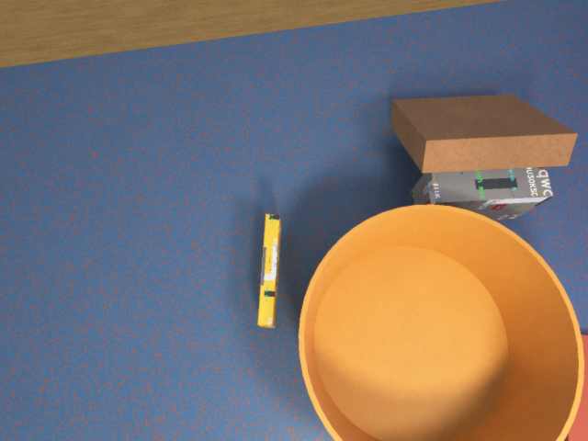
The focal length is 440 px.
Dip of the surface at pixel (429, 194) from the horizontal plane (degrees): 90
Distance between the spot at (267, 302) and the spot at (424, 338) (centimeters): 18.8
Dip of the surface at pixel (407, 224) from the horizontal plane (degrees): 83
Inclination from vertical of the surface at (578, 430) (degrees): 90
